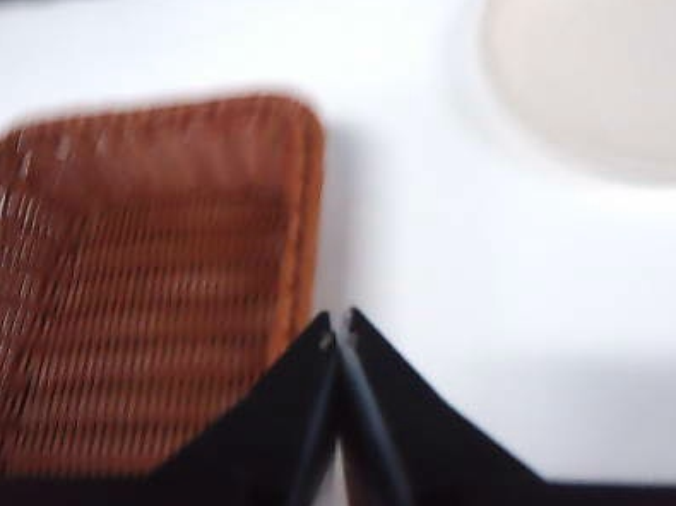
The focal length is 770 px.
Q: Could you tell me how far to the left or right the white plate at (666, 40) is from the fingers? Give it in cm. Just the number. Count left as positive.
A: -18.1
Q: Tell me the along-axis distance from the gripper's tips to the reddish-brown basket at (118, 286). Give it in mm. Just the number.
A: 262
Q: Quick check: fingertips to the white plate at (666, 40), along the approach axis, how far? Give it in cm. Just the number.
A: 31.1
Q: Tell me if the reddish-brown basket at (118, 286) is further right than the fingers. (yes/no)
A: no
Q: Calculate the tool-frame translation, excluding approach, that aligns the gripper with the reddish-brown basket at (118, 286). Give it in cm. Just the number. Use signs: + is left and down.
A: [12.2, 13.5]
